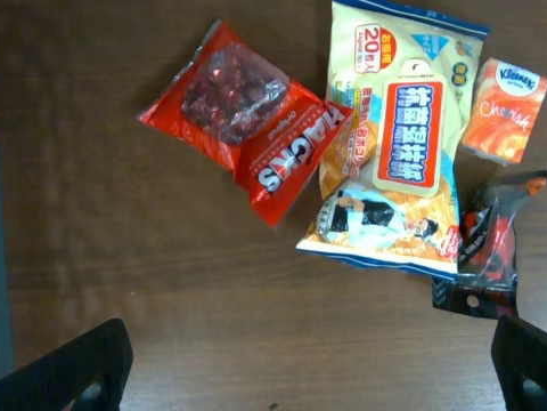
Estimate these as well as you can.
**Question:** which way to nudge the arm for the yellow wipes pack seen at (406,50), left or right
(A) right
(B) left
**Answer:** A

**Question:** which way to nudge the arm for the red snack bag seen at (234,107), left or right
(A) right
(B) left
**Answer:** B

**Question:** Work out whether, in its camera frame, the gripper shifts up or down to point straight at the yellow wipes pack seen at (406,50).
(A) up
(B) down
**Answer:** A

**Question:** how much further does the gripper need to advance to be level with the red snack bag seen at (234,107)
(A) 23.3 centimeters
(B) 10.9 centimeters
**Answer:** A

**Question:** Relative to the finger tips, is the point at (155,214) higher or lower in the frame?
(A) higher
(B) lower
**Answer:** A

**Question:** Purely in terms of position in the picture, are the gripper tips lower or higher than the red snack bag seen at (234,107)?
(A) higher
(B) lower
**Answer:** B

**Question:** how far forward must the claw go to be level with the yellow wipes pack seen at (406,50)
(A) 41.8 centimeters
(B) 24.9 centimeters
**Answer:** B

